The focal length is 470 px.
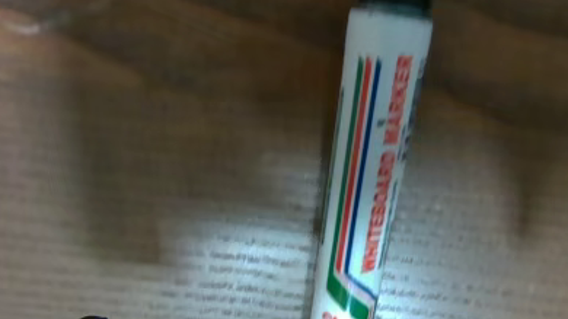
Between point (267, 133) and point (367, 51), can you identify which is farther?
point (267, 133)

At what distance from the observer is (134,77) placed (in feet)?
0.35

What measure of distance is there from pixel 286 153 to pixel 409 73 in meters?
0.04

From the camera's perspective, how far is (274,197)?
0.363 feet

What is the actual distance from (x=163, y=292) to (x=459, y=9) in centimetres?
9.5

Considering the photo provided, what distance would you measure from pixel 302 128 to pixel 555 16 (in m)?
0.06

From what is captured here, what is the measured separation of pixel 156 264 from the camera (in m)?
0.12

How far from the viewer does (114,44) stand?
104 mm

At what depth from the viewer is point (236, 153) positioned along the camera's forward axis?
109mm

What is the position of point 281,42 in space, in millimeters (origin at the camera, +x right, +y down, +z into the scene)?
(0, -24, 101)

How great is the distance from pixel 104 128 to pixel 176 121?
16 mm

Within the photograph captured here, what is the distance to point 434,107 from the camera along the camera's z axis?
0.334 ft

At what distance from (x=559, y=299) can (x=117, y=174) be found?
11.3 centimetres

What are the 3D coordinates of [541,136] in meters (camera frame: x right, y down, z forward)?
(0.058, -0.005, 0.102)

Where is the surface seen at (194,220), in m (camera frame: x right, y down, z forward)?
(-0.021, 0.015, 0.114)

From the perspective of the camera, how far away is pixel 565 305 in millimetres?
113

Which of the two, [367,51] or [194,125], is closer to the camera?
[367,51]

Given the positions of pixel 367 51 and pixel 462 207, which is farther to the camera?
pixel 462 207

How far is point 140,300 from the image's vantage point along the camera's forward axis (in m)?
0.12

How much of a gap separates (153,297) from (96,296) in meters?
0.01

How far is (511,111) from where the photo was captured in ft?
0.33
